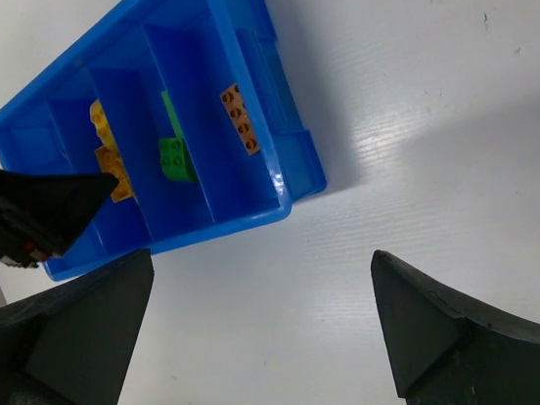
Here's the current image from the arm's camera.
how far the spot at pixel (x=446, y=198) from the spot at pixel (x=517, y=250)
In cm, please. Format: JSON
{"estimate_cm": 6.2}
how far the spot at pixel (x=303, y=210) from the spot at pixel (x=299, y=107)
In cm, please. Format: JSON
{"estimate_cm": 9.3}
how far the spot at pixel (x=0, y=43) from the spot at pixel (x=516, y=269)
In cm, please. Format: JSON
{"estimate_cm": 66.4}
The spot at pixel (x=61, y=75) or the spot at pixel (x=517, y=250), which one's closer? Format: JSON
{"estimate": "spot at pixel (x=517, y=250)"}
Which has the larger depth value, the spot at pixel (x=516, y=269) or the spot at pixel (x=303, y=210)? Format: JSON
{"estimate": "spot at pixel (x=303, y=210)"}
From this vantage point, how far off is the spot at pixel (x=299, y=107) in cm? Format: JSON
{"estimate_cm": 33.5}
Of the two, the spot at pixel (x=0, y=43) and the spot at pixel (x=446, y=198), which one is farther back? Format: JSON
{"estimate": "spot at pixel (x=0, y=43)"}
